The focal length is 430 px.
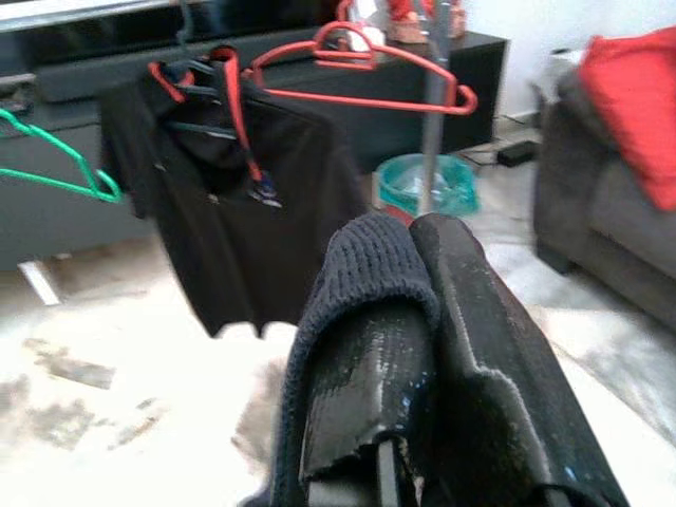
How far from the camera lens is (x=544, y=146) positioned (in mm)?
1113

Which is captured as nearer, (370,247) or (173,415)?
(370,247)

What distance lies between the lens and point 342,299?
62 mm

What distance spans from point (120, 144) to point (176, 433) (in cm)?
64.2

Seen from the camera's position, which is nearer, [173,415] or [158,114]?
[158,114]

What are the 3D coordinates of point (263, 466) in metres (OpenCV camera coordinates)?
(-0.154, 0.440, 0.858)

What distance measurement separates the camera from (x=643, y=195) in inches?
34.47

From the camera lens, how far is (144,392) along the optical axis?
1.000 meters

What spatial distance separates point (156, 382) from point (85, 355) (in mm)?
236

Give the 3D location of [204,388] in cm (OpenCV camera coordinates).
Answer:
(-31.7, 33.0, 99.9)

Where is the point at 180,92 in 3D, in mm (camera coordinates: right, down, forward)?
(-194, -188, 520)

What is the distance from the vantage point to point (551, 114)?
1.068 meters

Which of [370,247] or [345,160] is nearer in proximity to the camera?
[370,247]

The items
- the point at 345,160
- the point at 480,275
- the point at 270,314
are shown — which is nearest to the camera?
the point at 480,275

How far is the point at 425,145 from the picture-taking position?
2.514ft

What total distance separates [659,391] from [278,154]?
3.184 feet

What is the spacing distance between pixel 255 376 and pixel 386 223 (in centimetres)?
101.0

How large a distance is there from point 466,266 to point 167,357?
113.2 centimetres

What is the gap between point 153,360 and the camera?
1.066m

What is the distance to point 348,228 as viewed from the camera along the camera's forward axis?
0.079 metres

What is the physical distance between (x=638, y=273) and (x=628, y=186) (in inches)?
8.13

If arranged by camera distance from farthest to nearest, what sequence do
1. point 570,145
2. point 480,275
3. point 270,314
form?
point 570,145 > point 270,314 > point 480,275

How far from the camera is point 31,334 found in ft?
3.806
